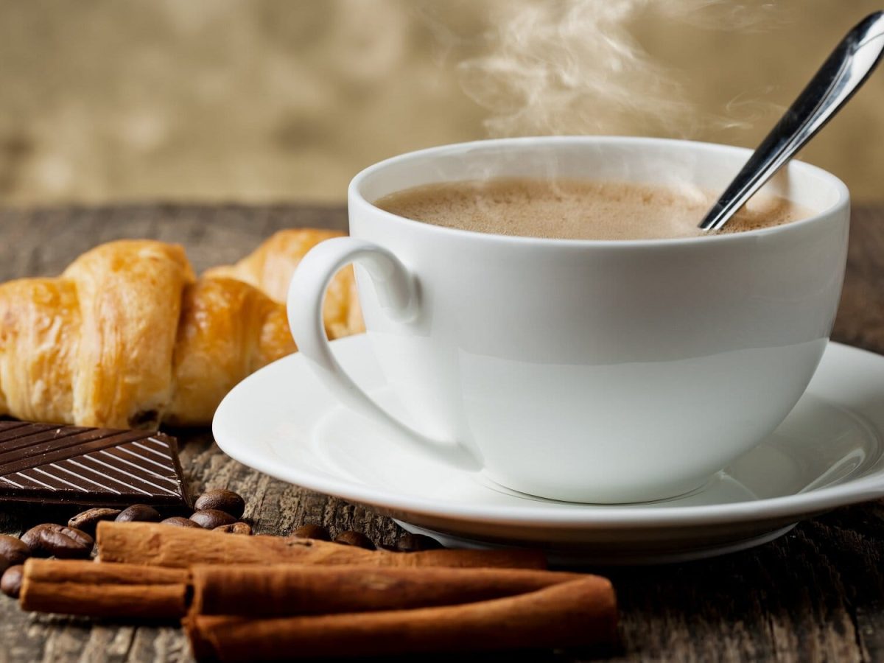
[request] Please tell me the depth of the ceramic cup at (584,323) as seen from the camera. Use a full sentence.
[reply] The estimated depth of the ceramic cup at (584,323) from the camera is 30.6 centimeters.
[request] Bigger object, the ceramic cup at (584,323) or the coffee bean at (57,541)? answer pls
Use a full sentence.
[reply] The larger object between the ceramic cup at (584,323) and the coffee bean at (57,541) turns out to be the ceramic cup.
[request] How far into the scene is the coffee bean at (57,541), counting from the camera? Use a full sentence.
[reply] From the viewpoint of this photo, the coffee bean at (57,541) is 32.5 centimeters away.
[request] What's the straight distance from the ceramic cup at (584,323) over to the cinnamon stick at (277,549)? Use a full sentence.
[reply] The estimated distance from the cinnamon stick at (277,549) to the ceramic cup at (584,323) is 6.9 centimeters.
